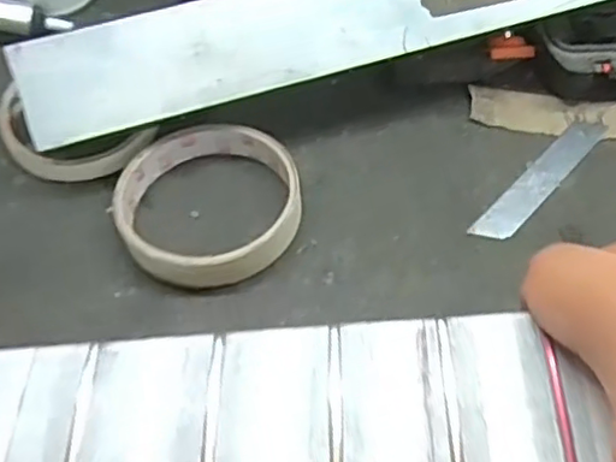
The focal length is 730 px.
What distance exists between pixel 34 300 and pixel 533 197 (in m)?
0.23

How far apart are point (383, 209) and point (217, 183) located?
8.4 cm

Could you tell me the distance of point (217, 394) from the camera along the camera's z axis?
0.20 metres

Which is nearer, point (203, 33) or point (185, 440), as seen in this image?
point (185, 440)

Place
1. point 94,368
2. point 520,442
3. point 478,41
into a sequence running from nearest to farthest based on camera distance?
point 520,442
point 94,368
point 478,41

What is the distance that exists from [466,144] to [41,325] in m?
0.22

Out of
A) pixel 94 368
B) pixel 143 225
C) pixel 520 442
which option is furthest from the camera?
pixel 143 225

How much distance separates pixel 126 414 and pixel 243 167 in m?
0.20

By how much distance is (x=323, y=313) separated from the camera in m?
0.33

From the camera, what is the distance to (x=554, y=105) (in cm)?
39.7

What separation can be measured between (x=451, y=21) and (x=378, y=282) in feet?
0.46

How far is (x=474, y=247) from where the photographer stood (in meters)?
0.34

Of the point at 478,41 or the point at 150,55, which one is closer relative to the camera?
the point at 150,55

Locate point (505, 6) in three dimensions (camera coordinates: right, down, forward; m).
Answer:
(0.103, -0.117, 0.366)

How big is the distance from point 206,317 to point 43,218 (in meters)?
0.10

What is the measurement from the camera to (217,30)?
35.7cm

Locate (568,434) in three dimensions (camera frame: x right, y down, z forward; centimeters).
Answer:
(6.5, 5.1, 18.1)

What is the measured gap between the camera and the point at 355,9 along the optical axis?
1.174 ft

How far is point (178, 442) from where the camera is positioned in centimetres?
19.3

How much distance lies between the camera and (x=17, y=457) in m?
0.20

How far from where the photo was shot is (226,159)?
38.5 centimetres

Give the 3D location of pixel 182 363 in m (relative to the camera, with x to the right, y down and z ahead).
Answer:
(-0.033, 0.035, 0.205)

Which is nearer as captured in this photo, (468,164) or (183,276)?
(183,276)
